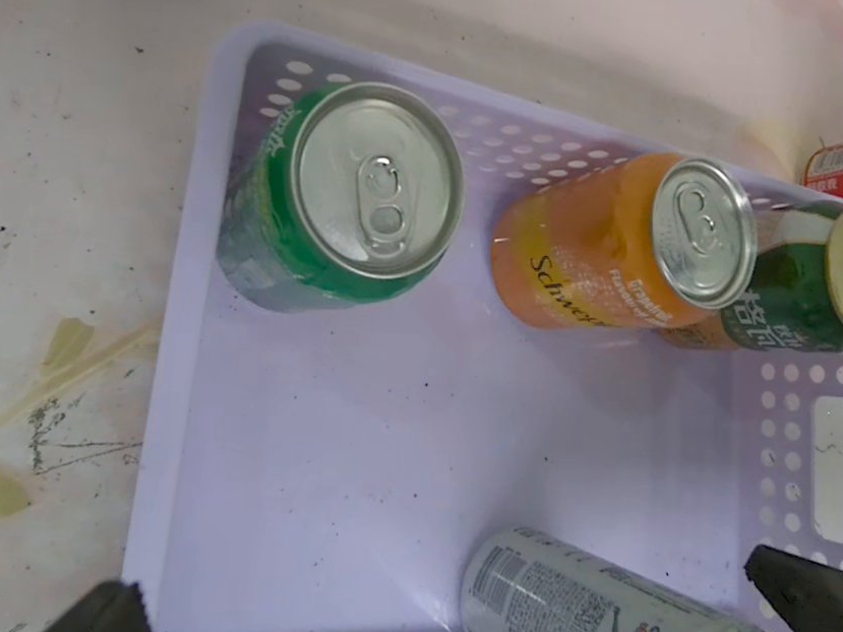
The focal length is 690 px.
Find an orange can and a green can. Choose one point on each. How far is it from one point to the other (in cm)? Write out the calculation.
Orange can: at (623, 248), depth: about 25.4 cm
Green can: at (346, 201), depth: about 19.7 cm
Difference in the image plane: about 9.3 cm
Depth difference = 25.4 - 19.7 = 5.7 cm
Total distance = sqrt(difference in the image plane^2 + depth difference^2) = sqrt(9.3^2 + 5.7^2) = 10.9 cm
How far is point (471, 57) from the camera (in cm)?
35.9
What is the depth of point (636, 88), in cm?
41.0
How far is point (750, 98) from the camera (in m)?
0.46
